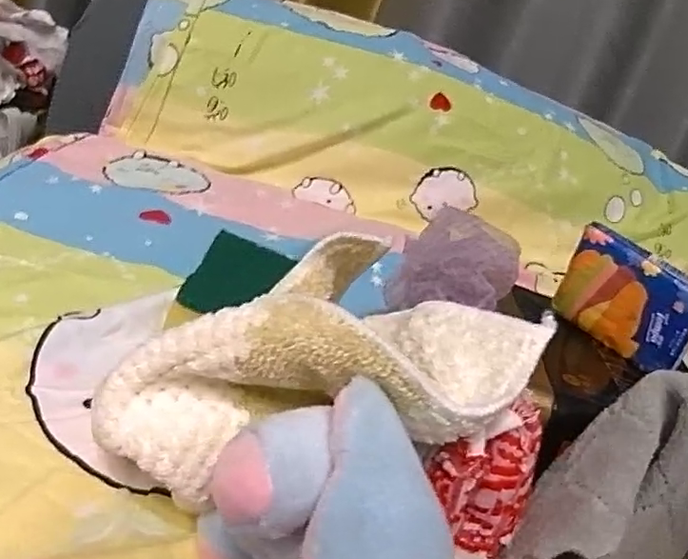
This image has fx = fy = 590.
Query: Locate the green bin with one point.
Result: Can't see any green bin.
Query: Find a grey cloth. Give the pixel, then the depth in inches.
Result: [627, 486], 6.9 inches
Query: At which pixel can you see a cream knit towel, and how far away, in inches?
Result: [332, 362], 6.4 inches
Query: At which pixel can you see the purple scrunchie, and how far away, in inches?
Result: [456, 262], 9.7 inches
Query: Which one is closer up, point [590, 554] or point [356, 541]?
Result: Point [356, 541].
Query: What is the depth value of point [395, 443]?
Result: 5.9 inches.
